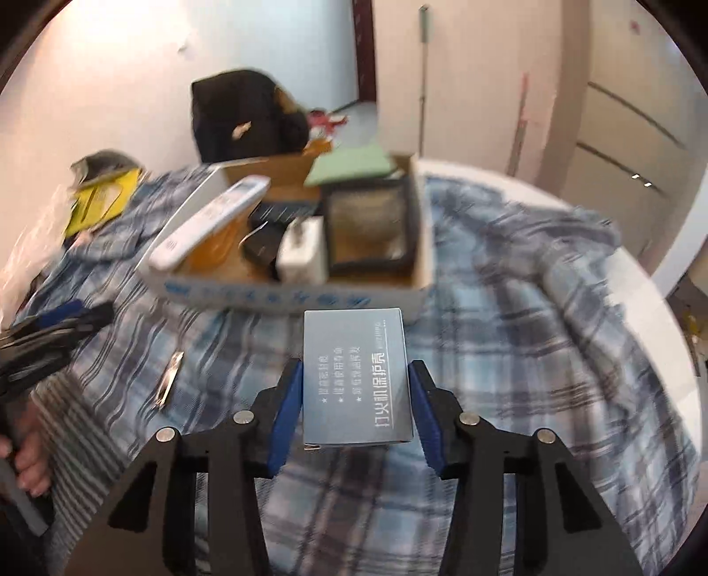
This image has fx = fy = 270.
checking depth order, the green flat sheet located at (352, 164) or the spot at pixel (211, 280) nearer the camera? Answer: the spot at pixel (211, 280)
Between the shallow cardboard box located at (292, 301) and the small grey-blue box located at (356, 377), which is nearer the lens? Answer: the small grey-blue box
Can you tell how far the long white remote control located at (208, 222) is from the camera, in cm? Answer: 21.5 centimeters
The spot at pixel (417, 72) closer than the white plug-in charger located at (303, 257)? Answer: no
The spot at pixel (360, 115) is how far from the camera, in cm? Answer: 293.5 centimeters
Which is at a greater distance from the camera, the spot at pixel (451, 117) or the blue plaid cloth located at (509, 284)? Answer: the spot at pixel (451, 117)
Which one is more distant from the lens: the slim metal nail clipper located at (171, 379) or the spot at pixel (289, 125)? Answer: the spot at pixel (289, 125)
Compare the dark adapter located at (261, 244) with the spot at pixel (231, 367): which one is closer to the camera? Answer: the spot at pixel (231, 367)
